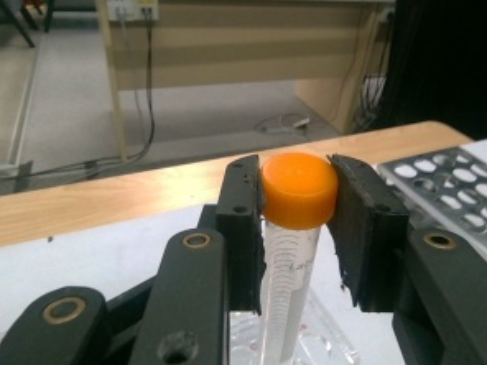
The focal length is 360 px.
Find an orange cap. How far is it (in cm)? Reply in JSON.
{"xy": [298, 176], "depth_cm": 10.0}
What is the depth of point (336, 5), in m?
1.502
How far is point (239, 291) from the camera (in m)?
0.080
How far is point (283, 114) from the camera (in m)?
2.110
